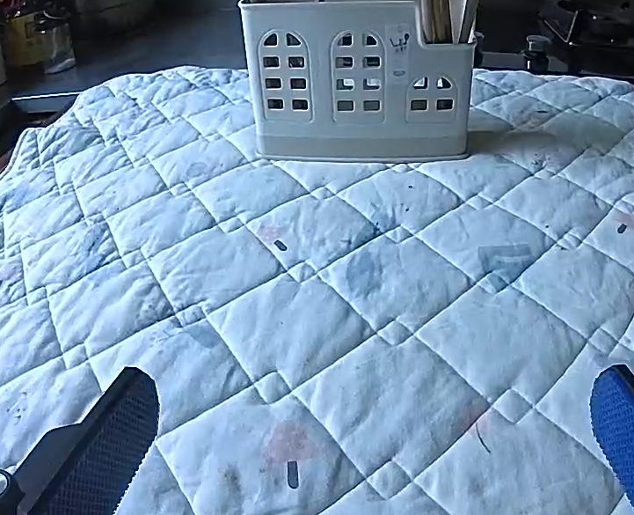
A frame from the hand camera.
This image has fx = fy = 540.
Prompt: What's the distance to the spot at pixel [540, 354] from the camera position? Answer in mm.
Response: 280mm

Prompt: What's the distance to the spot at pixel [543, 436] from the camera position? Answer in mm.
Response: 238mm

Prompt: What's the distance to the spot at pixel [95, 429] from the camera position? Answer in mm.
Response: 90mm

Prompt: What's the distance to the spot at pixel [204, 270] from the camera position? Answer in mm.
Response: 360mm

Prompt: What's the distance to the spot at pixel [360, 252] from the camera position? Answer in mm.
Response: 365mm

